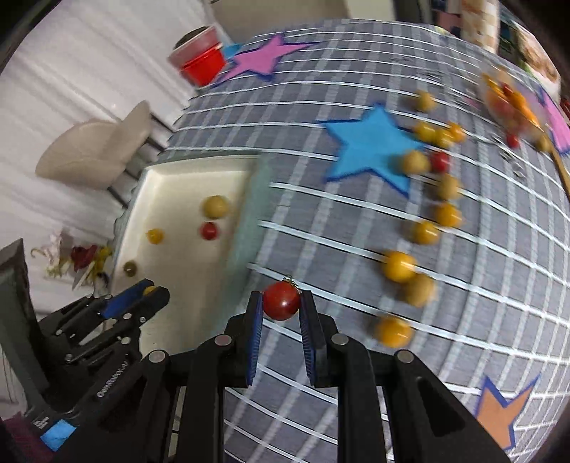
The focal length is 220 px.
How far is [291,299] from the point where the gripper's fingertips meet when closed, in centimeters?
2.0

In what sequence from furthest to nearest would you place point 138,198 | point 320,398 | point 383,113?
1. point 138,198
2. point 383,113
3. point 320,398

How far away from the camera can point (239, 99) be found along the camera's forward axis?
0.293 metres

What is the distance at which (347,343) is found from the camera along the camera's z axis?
7.1 cm

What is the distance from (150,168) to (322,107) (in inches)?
10.34

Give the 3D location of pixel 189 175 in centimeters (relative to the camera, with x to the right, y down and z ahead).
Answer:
(-12.6, -9.4, 27.7)

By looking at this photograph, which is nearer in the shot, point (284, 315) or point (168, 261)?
point (284, 315)

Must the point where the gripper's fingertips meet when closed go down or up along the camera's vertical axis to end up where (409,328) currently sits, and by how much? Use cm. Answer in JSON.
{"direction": "down", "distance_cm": 2.7}

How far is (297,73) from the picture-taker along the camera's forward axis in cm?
26.7

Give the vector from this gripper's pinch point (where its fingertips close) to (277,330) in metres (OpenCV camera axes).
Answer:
(-0.003, 0.041, 0.054)

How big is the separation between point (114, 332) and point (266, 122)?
0.280 meters

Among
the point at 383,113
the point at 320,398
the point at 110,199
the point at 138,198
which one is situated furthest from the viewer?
the point at 110,199

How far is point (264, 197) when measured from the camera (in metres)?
0.218

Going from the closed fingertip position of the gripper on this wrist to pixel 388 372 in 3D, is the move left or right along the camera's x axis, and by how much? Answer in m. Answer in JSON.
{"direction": "right", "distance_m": 0.037}

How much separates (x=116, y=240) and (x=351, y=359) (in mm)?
1723

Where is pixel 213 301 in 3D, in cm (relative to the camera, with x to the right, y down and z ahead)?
(-6.7, 5.9, 20.9)

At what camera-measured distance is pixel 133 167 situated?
1259 mm

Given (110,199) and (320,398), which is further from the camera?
(110,199)

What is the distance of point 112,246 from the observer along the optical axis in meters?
1.280

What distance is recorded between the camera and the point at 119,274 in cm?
26.2

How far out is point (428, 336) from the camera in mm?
135

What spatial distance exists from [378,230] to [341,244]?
0.113 ft

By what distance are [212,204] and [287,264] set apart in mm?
97

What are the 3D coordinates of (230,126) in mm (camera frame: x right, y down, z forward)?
(-71, -170, 281)

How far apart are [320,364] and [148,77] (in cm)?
175.7

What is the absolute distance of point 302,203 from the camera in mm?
206
